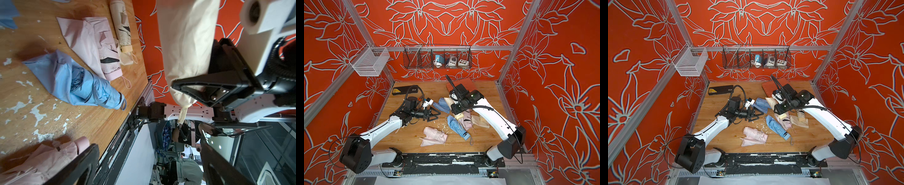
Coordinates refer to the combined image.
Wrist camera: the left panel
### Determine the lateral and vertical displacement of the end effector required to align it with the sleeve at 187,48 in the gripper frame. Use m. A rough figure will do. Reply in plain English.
Aligning the claw with the sleeve at 187,48 in the gripper frame takes 0.04 m to the right and 0.07 m up.

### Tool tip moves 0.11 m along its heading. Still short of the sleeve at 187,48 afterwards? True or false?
False

